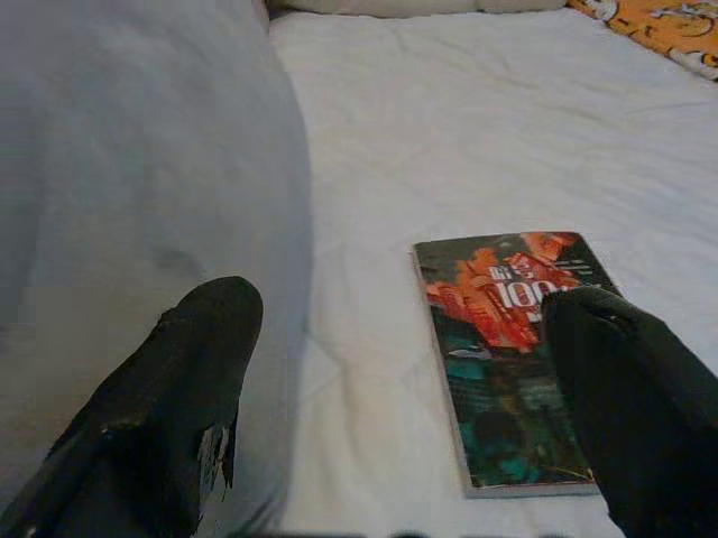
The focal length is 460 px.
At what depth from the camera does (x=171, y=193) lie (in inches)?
6.02

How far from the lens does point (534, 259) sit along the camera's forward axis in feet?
1.18

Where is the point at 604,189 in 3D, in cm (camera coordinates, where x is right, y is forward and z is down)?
(24.4, 46.1, -8.2)

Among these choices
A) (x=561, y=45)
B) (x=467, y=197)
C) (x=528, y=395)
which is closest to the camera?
(x=528, y=395)

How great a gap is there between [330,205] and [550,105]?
379 millimetres

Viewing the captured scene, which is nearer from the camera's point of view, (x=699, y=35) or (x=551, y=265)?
(x=551, y=265)

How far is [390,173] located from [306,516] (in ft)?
1.09

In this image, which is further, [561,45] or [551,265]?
[561,45]

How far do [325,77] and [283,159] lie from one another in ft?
1.55

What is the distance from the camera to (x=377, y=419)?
26.2 cm

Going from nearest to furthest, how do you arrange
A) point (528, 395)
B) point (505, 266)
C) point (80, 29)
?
point (80, 29), point (528, 395), point (505, 266)

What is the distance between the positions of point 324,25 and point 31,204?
2.852 ft

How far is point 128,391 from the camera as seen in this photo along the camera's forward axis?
62mm

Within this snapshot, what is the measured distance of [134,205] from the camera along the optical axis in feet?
0.46

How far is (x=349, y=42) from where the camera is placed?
792 mm

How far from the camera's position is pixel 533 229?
407mm

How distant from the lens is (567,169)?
0.49 meters

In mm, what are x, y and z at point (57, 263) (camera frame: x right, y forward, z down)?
(-79, 119, -2)

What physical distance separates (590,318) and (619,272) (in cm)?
33.3

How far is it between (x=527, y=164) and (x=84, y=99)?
1.458 feet

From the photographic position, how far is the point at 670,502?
0.208ft

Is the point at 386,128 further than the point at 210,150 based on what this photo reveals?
Yes

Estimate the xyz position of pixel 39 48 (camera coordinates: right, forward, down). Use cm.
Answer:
(-9.7, 13.8, -6.7)
